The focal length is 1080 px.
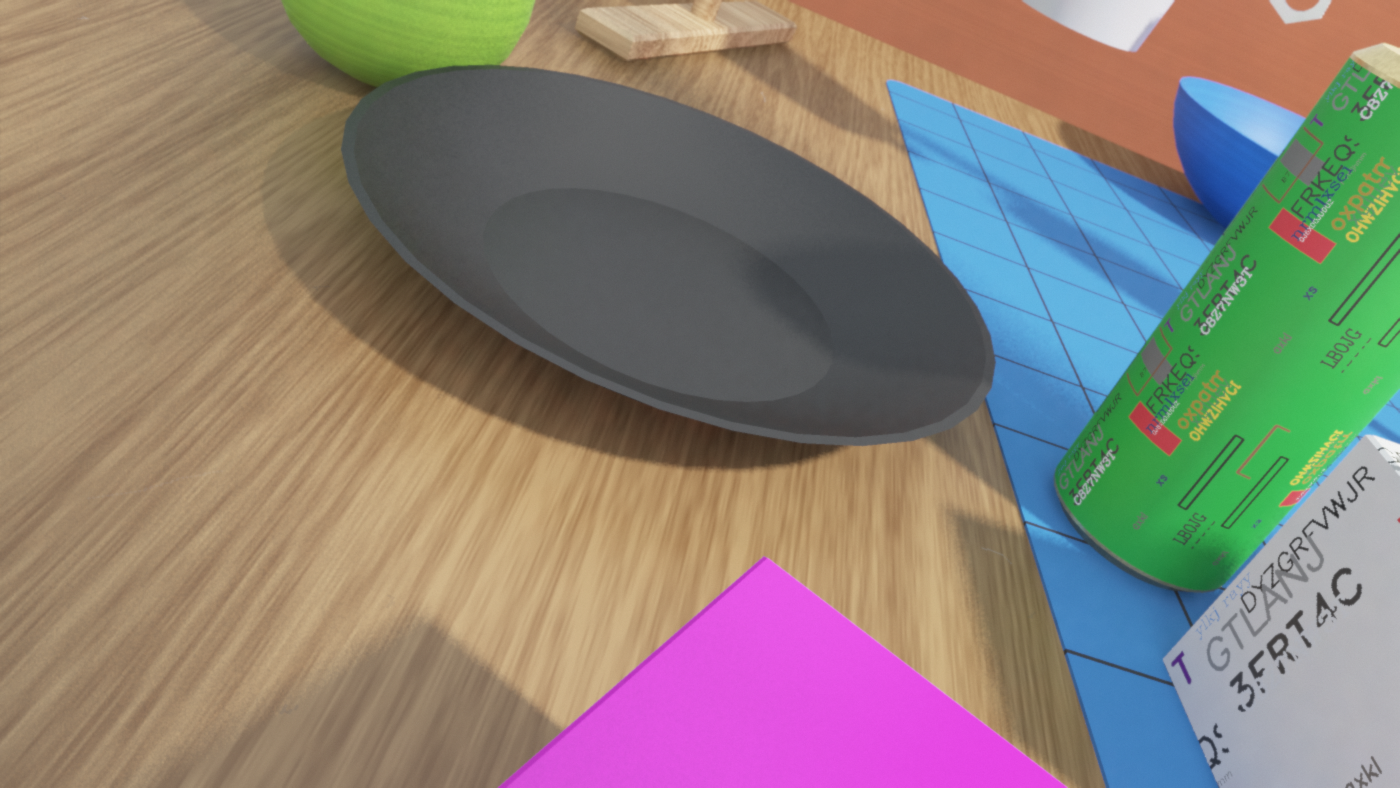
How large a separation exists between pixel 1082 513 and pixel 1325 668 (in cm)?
8.0

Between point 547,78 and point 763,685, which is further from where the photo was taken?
point 547,78

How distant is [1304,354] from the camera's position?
0.241 metres

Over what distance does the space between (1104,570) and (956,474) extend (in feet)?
0.147

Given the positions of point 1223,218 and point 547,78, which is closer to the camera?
point 547,78

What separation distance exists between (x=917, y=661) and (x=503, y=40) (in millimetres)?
230

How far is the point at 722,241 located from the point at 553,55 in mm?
147

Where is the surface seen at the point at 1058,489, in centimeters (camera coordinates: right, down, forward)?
(9.8, 2.6, 29.5)

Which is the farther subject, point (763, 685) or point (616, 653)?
point (616, 653)

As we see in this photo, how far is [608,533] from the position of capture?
22.4 cm

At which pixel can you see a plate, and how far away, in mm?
(668, 255), 327 mm

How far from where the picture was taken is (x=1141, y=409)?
10.66 inches

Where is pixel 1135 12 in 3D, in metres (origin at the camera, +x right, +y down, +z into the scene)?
(0.170, -0.149, 0.419)

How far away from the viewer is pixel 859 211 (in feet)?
1.194

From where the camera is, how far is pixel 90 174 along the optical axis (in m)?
0.259

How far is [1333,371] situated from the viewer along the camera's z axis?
0.241 m

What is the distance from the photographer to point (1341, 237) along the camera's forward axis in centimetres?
23.1

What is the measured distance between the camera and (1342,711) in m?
0.204
